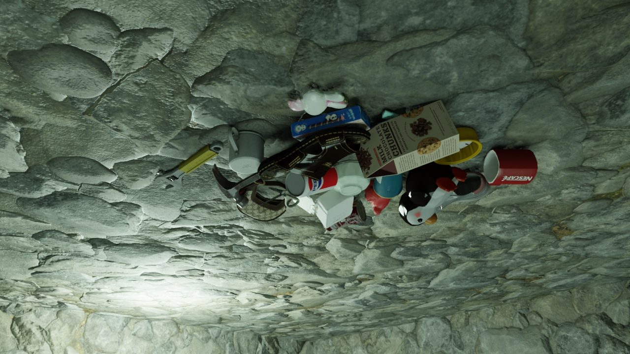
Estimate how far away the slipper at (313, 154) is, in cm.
97.2
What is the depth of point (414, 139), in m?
0.93
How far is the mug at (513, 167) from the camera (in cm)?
114.1
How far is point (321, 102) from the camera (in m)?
0.89
